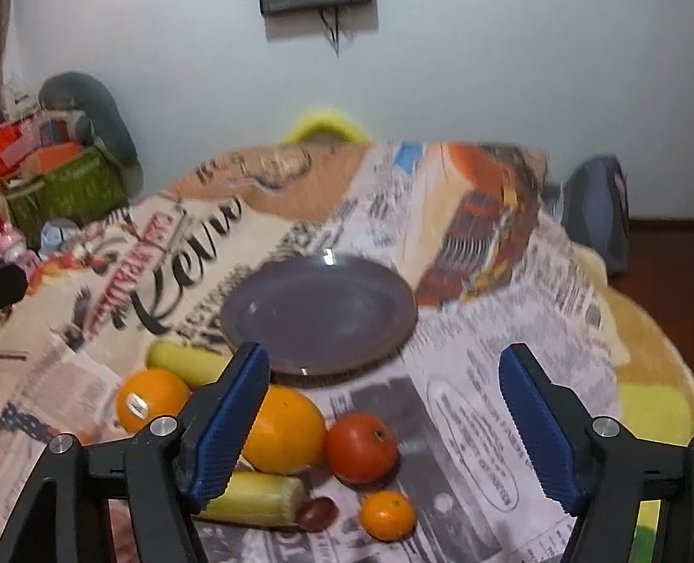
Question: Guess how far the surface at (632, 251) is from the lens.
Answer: about 52.4 in

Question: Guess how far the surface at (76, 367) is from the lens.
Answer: about 12.8 in

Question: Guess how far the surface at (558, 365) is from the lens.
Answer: about 11.6 in

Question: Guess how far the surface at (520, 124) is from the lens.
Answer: about 49.7 in

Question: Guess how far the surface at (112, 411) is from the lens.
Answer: about 11.6 in

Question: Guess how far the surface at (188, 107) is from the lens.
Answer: about 54.0 in

